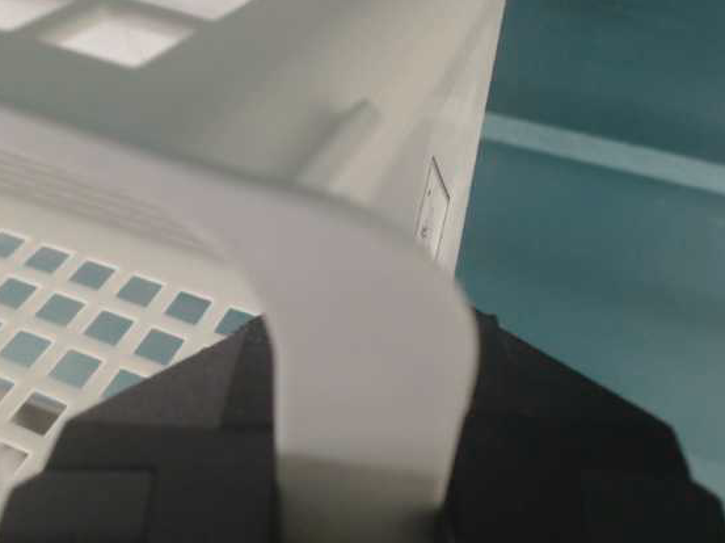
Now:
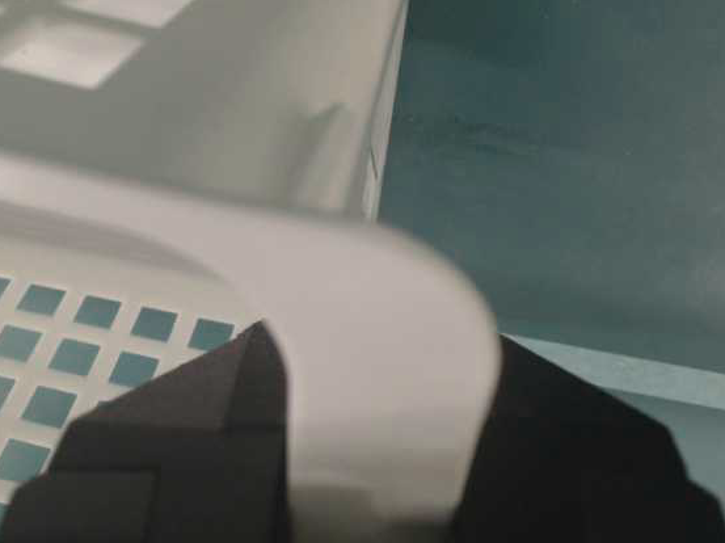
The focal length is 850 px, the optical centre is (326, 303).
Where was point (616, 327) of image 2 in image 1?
[704, 145]
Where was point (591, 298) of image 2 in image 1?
[689, 124]
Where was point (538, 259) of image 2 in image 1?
[656, 95]
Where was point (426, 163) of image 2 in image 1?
[591, 29]
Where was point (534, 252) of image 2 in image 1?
[654, 91]
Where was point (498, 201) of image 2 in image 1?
[634, 55]
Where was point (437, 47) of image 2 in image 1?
out of view
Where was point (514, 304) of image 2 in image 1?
[638, 129]
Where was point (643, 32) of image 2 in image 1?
out of view
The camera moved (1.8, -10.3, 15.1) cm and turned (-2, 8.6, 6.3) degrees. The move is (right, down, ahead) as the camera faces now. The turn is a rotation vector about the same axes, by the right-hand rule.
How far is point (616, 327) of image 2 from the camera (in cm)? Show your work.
Same point in image 1: (704, 145)
Lens distortion: small
With the camera's turn undone = (704, 145) rotated by (2, -8.6, -6.3) degrees = (542, 91)
Parallax in y = 91 - 327 = -236 px
Pixels from centre = 91 - 303 = -212 px
Depth = (focal length * move down - pixels from centre * move ahead) / parallax = (850 * (-10.3) - (-212) * 15.1) / (-236) = (-8755 - (-3201.2)) / (-236) = -5553.8 / (-236) = 23.5 cm
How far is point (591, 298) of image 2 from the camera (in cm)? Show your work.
Same point in image 1: (689, 124)
Lens distortion: small
With the camera's turn undone = (689, 124) rotated by (2, -8.6, -6.3) degrees = (527, 72)
Parallax in y = 72 - 298 = -226 px
Pixels from centre = 72 - 303 = -231 px
Depth = (focal length * move down - pixels from centre * move ahead) / parallax = (850 * (-10.3) - (-231) * 15.1) / (-226) = (-8755 - (-3488.1)) / (-226) = -5266.9 / (-226) = 23.3 cm
